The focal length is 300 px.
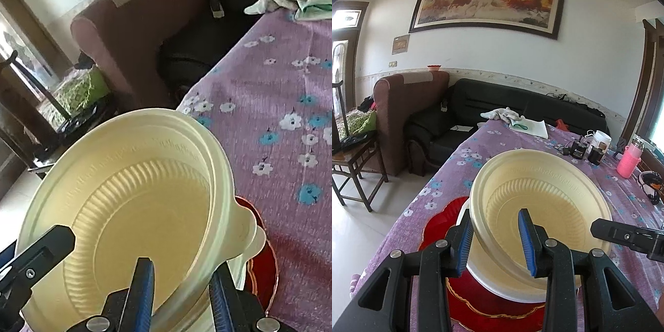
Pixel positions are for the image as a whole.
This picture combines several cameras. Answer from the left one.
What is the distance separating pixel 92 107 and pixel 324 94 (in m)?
1.309

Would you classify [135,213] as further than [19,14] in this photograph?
No

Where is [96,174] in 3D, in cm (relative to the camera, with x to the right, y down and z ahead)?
(-4.9, 0.5, 21.0)

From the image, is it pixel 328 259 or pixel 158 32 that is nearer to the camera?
pixel 328 259

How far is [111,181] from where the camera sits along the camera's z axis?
0.690ft

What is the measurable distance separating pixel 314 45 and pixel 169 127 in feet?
1.221

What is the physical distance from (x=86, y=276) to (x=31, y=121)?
1.492 meters

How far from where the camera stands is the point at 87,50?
1337 millimetres

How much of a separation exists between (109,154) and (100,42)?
1198 millimetres

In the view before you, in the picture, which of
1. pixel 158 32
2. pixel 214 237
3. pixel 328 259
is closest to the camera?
pixel 214 237

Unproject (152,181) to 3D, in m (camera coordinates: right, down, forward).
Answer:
(-0.009, 0.010, 0.198)

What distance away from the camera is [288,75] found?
0.376 metres

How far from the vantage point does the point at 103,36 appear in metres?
1.225

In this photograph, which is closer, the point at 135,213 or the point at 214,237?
the point at 214,237

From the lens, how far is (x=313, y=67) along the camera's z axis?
0.373 metres

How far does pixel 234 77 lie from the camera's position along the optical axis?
427 mm

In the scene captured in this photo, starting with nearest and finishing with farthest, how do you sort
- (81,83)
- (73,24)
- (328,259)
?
(328,259), (73,24), (81,83)

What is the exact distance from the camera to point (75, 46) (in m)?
3.035

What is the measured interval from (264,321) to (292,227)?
0.583 ft

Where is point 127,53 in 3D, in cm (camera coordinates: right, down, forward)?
(-18.2, -53.1, 133.7)

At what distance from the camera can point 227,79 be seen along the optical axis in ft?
1.410

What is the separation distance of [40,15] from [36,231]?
352.3cm

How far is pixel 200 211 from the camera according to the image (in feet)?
0.549
